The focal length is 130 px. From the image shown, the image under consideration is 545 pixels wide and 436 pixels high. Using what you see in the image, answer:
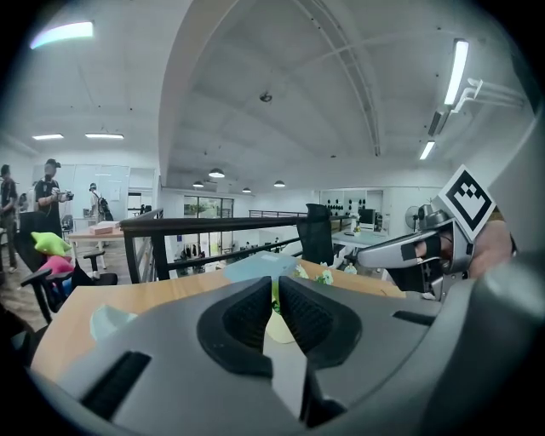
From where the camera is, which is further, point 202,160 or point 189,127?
point 202,160

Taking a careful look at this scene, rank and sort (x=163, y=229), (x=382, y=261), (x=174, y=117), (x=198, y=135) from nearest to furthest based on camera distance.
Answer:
(x=382, y=261) < (x=163, y=229) < (x=174, y=117) < (x=198, y=135)

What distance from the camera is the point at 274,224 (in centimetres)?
103.6

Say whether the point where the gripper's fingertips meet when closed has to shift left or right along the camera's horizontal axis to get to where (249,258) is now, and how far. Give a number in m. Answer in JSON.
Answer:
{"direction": "left", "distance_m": 0.145}

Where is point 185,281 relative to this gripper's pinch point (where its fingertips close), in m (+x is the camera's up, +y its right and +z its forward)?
(-0.238, -0.401, 0.351)

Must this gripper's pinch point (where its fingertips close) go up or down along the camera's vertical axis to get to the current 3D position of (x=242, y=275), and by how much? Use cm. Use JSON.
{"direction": "down", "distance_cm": 20.2}

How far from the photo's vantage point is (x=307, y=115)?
282.6 centimetres

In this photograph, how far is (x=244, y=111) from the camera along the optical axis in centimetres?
275.7

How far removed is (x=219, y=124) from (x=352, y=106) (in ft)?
11.77

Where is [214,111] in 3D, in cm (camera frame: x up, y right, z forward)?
(268.3, -156.1, 259.9)

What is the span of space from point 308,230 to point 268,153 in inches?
194.86

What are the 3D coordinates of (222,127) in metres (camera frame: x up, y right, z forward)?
(2.673, -1.584, 3.314)

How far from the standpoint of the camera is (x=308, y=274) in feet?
2.06

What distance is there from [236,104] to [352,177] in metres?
5.05

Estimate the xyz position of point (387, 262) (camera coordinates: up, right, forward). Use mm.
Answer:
(-49, 115, 103)

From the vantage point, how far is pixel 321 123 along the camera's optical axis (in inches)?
122.04

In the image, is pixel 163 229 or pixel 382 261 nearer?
pixel 382 261

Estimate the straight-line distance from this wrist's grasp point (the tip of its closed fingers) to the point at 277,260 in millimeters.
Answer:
589

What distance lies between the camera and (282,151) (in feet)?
16.41

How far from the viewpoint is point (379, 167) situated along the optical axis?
415.6 centimetres

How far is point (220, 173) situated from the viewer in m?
3.79

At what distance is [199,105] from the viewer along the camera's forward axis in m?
2.30

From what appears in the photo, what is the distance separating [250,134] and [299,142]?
5.737 feet

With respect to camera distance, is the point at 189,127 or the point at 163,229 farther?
the point at 189,127

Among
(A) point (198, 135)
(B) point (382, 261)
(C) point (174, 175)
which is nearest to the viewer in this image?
(B) point (382, 261)

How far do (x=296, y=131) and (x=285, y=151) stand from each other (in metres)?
1.40

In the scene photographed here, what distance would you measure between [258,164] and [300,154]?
2.23 metres
